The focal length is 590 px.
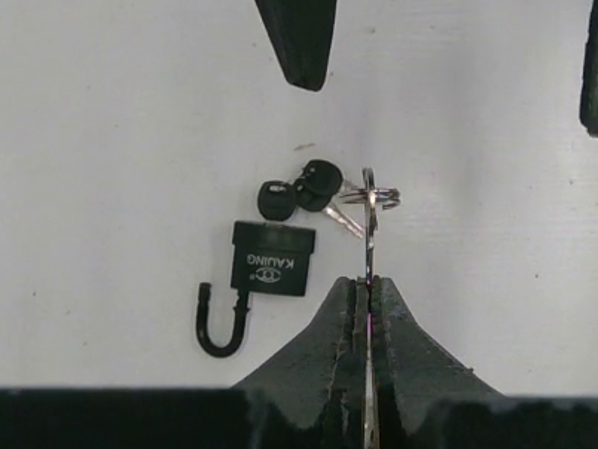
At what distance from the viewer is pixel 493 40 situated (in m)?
0.405

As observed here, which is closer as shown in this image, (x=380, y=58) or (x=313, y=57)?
(x=313, y=57)

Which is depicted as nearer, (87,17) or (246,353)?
(246,353)

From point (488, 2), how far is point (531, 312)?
0.740ft

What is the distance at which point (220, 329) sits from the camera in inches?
17.21

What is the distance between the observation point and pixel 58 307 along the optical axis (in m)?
0.464

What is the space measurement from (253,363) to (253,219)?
0.344 ft

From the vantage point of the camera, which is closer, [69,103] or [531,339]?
[531,339]

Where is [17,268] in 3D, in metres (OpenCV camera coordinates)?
(-0.213, 0.033, 0.471)

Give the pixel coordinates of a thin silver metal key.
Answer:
(369, 247)

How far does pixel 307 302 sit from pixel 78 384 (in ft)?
0.607

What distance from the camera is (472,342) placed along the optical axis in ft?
1.318

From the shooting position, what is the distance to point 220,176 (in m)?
0.441

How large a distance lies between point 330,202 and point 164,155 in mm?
131

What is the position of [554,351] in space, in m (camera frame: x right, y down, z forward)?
(0.178, 0.089, 0.390)

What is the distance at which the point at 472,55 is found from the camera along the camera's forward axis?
40.8 cm

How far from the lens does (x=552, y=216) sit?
0.393 meters

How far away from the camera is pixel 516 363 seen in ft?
1.297
